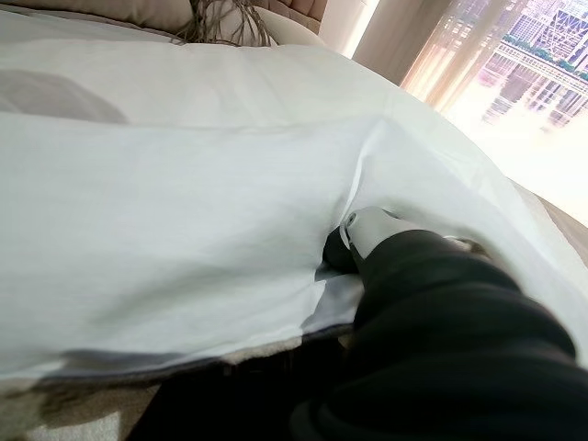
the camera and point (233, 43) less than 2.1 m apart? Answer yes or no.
Yes.
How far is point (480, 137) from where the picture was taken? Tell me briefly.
2.55 m.
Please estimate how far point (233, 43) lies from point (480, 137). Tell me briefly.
I'd say 2.48 m.
